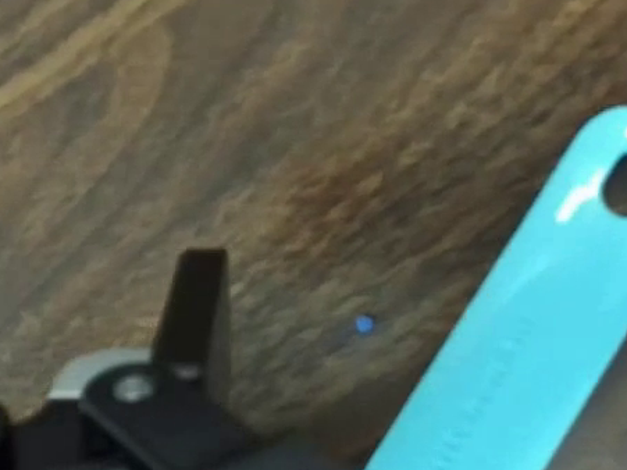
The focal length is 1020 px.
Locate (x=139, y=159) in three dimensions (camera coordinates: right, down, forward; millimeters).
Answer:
(-33, -15, 193)

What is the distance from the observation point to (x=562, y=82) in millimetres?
168

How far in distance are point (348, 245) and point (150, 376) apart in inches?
2.95

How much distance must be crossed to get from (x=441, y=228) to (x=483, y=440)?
1.44 inches

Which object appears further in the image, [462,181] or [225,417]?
[462,181]

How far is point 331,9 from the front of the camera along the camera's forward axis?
176 millimetres

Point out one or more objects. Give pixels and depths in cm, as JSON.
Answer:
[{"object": "handle", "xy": [551, 303], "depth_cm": 16.9}]

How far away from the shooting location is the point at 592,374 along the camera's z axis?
17.1 centimetres

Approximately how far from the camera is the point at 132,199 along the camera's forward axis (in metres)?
0.196

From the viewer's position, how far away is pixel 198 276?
14.5cm

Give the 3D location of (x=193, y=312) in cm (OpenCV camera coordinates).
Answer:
(-1.6, 1.0, 13.5)

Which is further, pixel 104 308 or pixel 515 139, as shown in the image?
pixel 104 308

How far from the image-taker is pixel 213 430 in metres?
0.106

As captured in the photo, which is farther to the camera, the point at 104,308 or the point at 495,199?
the point at 104,308

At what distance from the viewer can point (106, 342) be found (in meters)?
0.206

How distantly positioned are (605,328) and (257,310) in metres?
0.064

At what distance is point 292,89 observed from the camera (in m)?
0.182

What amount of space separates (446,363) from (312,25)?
0.207 feet
